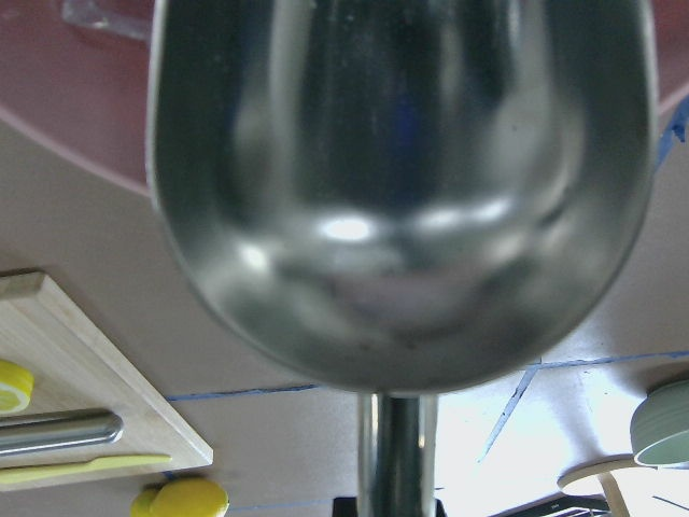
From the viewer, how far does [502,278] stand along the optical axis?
3.83 inches

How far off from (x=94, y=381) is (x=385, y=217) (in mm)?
356

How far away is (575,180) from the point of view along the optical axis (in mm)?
97

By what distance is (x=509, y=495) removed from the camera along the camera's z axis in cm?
84.9

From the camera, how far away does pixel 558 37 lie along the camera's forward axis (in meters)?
0.094

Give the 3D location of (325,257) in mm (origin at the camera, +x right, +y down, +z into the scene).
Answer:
(-4, 0, 96)

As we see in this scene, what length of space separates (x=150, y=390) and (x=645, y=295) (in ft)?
1.319

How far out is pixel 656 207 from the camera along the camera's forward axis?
0.301 meters

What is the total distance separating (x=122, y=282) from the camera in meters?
0.312

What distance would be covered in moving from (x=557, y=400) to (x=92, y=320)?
45.2 cm

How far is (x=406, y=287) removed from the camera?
3.80 inches

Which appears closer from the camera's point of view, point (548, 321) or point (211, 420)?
point (548, 321)

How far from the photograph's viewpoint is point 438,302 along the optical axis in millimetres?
96

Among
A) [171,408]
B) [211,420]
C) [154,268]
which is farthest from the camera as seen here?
[211,420]

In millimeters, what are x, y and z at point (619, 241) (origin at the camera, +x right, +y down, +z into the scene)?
(54, -3, 98)

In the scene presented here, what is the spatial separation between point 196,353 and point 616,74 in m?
0.357

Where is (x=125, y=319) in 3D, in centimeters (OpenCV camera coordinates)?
(-15.2, 4.3, 34.4)

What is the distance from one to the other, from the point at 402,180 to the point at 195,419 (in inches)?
17.79

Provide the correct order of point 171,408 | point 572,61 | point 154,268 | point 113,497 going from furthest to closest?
point 113,497
point 171,408
point 154,268
point 572,61

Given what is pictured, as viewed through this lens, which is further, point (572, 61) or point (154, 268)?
point (154, 268)

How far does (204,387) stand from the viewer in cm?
43.4

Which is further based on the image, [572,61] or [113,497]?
[113,497]

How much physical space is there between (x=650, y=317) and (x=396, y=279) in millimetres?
394
